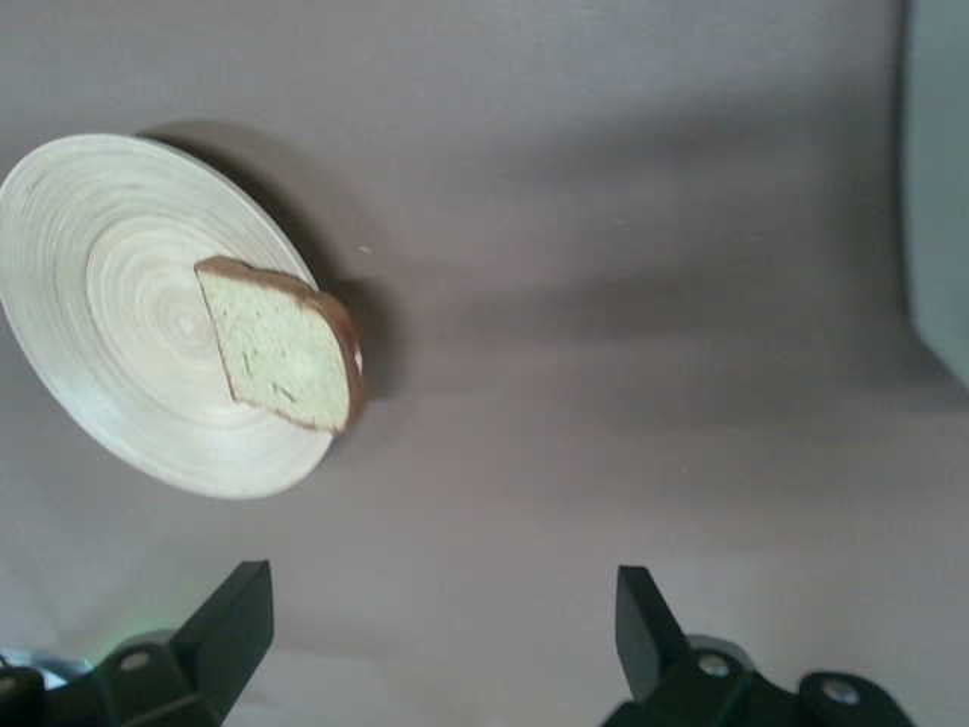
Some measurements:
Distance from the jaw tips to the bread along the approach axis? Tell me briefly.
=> Close to 24.3 cm.
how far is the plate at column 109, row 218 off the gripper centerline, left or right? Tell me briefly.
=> Something like 27.1 cm left.
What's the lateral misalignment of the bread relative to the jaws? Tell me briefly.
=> Roughly 12.6 cm left.
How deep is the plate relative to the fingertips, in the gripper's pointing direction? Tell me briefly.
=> 29.3 cm ahead.
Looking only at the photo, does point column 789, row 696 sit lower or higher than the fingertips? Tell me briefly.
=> In the photo, point column 789, row 696 appears lower than the fingertips.
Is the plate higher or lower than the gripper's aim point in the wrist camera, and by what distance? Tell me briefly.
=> Move 13.8 cm up.
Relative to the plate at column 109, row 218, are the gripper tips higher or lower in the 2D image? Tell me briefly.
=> The gripper tips are lower in the 2D image.
